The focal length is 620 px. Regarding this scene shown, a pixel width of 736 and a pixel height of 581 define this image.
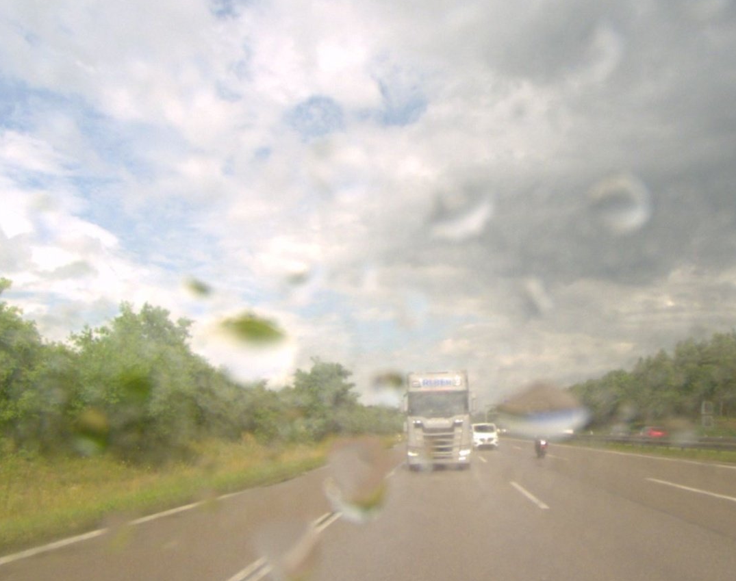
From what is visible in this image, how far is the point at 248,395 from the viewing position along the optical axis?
142 ft

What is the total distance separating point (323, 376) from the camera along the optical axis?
64446 mm

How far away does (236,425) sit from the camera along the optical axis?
129 ft

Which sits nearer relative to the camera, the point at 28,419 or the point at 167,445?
the point at 28,419

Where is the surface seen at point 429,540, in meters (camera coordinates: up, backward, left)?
(-3.69, -8.70, -0.92)

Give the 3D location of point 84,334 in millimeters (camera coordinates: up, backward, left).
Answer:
(-2184, -29705, 12741)

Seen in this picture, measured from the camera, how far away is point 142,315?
3480 cm

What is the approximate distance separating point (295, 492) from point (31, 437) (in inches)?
422

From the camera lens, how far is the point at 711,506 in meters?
11.2

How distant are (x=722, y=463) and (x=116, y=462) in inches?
920

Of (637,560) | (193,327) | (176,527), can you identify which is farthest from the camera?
(193,327)

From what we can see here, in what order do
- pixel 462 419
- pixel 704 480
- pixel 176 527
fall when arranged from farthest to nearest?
pixel 462 419 → pixel 704 480 → pixel 176 527

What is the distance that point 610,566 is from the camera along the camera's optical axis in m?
6.61

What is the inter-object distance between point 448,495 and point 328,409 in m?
45.7

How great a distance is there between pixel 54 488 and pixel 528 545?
52.3ft

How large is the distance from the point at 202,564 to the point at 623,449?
33.3 metres

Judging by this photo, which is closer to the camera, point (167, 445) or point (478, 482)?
point (478, 482)

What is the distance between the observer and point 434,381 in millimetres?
23857

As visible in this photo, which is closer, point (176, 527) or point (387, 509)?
point (176, 527)

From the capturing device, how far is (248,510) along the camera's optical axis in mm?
13248

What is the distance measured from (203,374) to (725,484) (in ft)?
92.3

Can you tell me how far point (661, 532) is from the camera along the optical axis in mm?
8572

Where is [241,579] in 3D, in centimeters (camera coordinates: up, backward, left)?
(-326, -667, 144)
